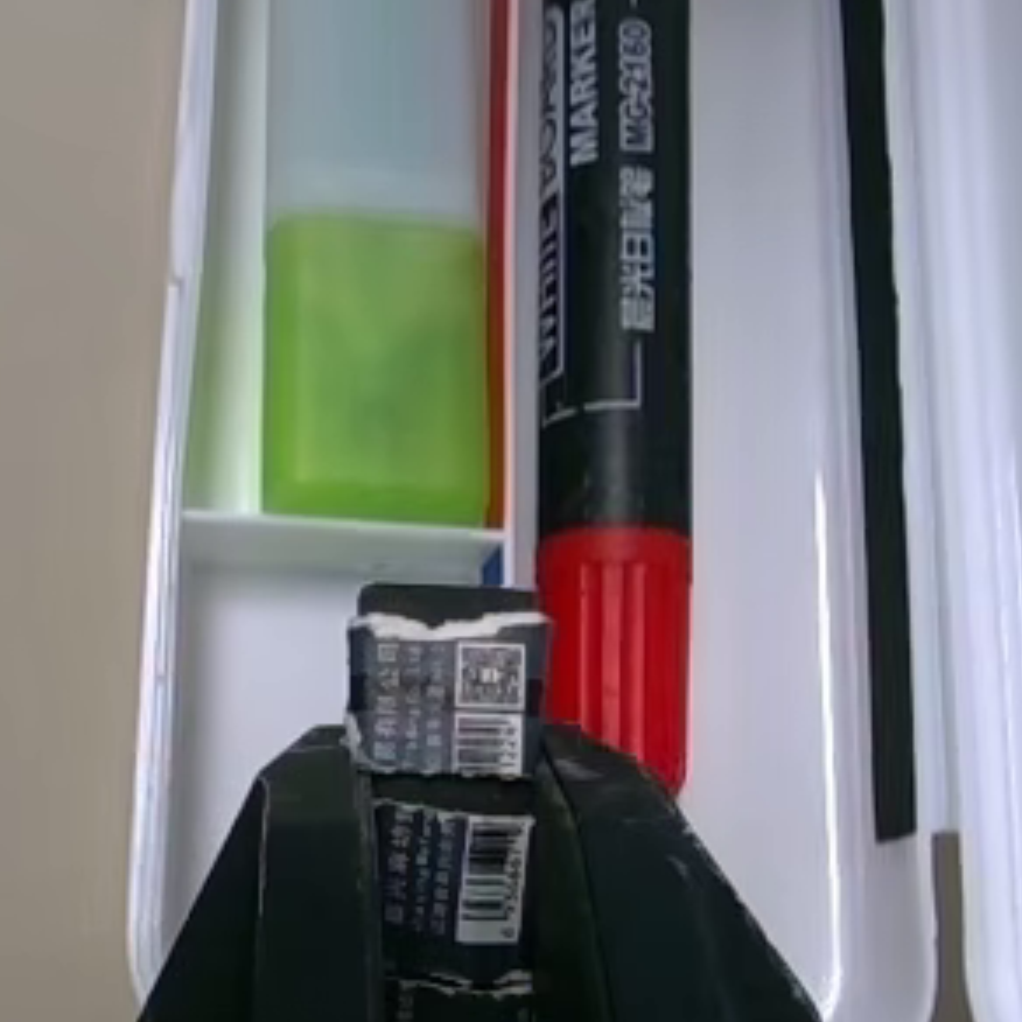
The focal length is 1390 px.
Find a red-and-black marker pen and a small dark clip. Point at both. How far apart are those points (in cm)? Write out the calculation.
Red-and-black marker pen: pixel (610, 316), depth ≈ 15.8 cm
Small dark clip: pixel (446, 708), depth ≈ 11.7 cm
Difference in the image plane ≈ 5.0 cm
Depth difference = 15.8 - 11.7 = 4.1 cm
Total distance = √(difference in the image plane² + depth difference²) = √(5.0² + 4.1²) = 6.5 cm
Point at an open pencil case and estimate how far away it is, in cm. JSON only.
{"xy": [883, 873], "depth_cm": 15.6}
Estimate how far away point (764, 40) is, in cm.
18.0
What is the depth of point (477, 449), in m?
0.16
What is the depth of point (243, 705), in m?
0.16
